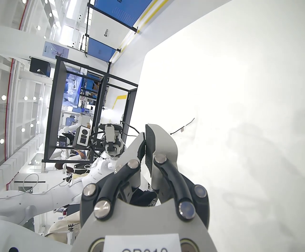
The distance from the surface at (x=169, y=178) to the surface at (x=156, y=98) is 46.1 cm.
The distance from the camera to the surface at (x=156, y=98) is 51.2 cm.
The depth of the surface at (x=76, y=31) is 384.6 cm.
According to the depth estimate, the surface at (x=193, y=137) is 31.7 cm from the camera.
